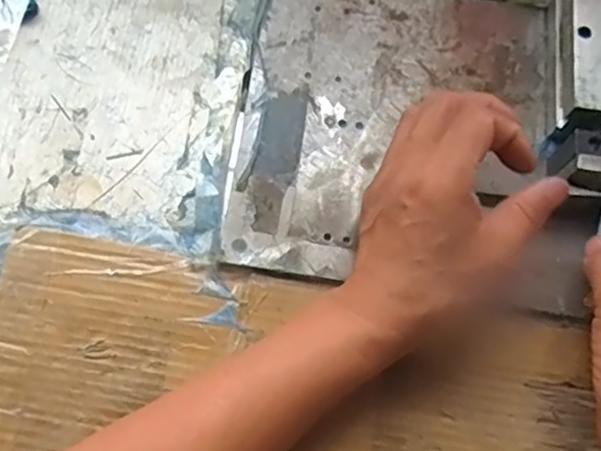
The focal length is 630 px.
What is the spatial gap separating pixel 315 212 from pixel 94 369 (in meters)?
0.167

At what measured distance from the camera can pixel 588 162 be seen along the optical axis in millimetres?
392

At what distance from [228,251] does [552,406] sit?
210mm

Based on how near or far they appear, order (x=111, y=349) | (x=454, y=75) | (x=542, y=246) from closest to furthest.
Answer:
(x=111, y=349) → (x=542, y=246) → (x=454, y=75)

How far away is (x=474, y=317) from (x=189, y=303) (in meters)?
0.171

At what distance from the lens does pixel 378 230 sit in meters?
0.346

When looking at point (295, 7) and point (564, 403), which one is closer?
point (564, 403)

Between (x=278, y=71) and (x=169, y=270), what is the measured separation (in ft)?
0.520

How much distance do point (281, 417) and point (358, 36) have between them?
0.903 ft

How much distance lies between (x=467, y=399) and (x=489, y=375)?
0.020 m

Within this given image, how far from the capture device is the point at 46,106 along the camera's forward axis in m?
0.432

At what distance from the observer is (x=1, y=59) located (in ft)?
1.439

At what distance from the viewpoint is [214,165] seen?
0.425 metres

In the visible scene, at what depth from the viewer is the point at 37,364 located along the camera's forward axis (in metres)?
0.363

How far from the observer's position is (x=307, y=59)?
449 mm

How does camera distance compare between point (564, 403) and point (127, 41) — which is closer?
point (564, 403)

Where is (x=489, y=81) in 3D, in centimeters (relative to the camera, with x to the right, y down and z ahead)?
(12.8, -9.8, 45.5)

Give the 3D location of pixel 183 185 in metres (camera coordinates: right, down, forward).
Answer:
(-0.078, -0.026, 0.418)

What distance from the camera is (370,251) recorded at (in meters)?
0.349

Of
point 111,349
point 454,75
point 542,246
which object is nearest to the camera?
point 111,349

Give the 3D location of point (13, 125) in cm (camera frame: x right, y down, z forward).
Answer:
(-19.9, -7.0, 42.4)

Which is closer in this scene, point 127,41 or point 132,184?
point 132,184

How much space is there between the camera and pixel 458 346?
382 millimetres
